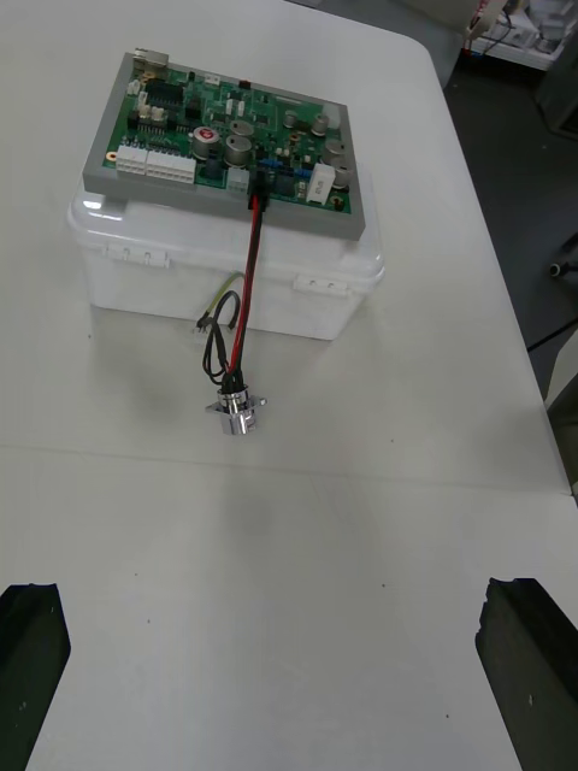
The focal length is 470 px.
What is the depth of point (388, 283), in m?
0.536
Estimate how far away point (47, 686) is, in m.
0.096
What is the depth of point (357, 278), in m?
0.376
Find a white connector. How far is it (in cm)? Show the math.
Pixel: (125, 159)
Edges: (117, 157), (146, 162)
Size in pixels = √((146 − 117)² + (162 − 157)²) = 29 px
Actual size ≈ 1.8 cm
Distance = focal length × actual size ÷ size in pixels = 470 × 1.8 ÷ 29 = 29.2 cm
